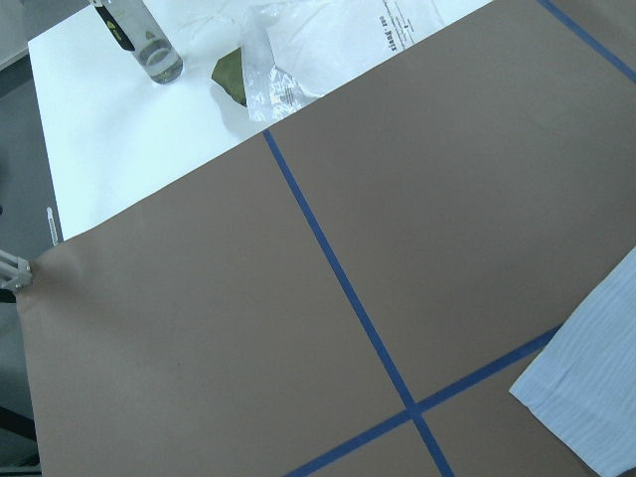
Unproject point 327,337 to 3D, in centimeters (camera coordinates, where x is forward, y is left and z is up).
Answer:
(49.3, -1.0, -10.3)

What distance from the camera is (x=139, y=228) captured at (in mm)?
619

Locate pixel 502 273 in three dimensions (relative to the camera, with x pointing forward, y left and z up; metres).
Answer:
(0.474, -0.189, -0.033)

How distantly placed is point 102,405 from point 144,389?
5.4 centimetres

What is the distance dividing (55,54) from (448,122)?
90.1cm

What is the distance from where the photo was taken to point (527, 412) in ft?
1.372

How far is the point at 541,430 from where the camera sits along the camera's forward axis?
41.0 centimetres

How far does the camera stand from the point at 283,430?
0.465m

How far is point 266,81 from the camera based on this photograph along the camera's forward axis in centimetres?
74.7

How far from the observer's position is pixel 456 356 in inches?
17.83

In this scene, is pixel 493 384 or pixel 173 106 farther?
pixel 173 106

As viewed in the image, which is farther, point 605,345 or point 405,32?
point 405,32

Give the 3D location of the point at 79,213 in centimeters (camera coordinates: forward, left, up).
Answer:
(79.5, 41.0, 4.8)

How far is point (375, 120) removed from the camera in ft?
1.948

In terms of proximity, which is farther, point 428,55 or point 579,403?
point 428,55

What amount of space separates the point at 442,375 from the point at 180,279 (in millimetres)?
326

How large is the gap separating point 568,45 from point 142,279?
1.983ft

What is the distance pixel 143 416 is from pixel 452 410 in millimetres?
329

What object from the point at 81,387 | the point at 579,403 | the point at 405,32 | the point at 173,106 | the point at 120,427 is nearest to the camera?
the point at 579,403

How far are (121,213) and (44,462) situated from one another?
1.032ft

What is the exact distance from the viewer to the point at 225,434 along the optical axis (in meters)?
0.479

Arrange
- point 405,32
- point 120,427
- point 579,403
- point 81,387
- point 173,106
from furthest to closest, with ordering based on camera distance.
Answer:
point 173,106 → point 405,32 → point 81,387 → point 120,427 → point 579,403

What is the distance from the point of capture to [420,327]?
1.552 feet
